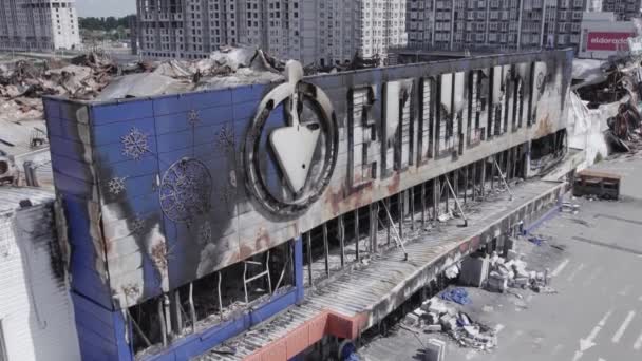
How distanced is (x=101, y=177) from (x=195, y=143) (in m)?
3.00

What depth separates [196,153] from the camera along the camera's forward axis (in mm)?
16516

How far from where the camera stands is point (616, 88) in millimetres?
64500

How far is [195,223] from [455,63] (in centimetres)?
1558

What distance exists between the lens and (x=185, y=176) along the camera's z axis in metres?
16.3

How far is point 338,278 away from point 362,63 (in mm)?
21640

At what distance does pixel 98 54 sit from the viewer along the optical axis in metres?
50.3

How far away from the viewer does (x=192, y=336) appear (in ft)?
56.8

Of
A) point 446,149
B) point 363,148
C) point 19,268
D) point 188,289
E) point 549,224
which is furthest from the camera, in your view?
point 549,224

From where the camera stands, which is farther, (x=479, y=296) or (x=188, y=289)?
(x=479, y=296)

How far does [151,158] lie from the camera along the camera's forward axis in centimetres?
1531

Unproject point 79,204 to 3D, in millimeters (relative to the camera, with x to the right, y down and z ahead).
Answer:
(-5940, 585, 14656)

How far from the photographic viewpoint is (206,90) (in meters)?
16.6

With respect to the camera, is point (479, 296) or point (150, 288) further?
point (479, 296)

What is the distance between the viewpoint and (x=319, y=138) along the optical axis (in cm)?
2069

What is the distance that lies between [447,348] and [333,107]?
36.8 ft

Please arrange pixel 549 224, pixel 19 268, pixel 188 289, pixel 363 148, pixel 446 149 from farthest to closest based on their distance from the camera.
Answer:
pixel 549 224 > pixel 446 149 > pixel 363 148 > pixel 188 289 > pixel 19 268

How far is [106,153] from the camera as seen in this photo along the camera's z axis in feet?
46.6

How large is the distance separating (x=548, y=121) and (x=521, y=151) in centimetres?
308

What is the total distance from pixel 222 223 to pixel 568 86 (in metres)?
30.3

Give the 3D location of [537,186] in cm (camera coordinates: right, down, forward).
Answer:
(1285, 34, 3525)

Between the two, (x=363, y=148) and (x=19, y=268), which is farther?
(x=363, y=148)

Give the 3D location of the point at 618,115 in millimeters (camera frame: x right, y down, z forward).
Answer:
(30880, -6746, 61844)
